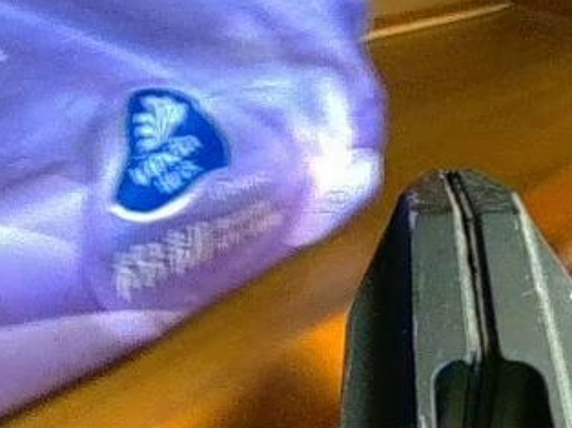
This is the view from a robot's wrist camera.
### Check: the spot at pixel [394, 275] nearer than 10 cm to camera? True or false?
True

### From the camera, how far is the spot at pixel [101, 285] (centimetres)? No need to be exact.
About 12 cm

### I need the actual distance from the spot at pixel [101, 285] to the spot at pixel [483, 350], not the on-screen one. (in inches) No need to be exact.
About 3 in

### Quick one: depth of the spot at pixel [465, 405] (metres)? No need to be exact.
About 0.07 m

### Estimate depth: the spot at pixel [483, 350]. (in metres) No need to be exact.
About 0.07 m

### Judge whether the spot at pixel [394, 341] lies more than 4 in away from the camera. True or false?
False

